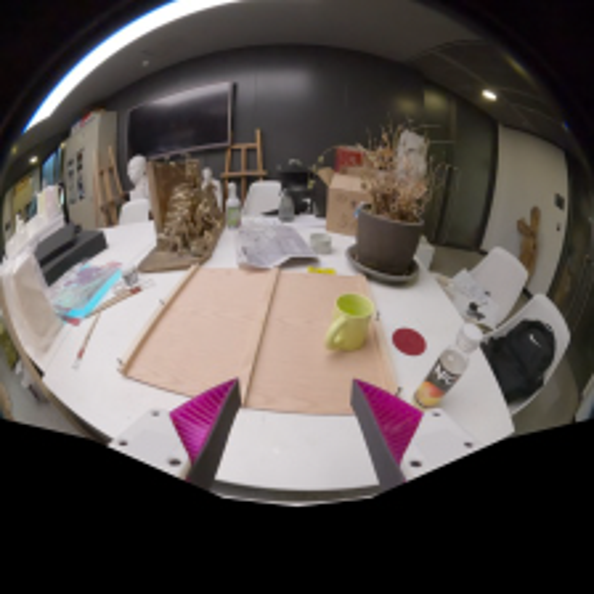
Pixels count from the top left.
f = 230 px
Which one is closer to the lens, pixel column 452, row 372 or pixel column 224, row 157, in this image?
pixel column 452, row 372
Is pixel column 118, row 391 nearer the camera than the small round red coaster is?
yes
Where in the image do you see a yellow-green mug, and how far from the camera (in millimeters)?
column 351, row 322, 424 mm
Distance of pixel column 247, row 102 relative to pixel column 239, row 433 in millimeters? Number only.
2893
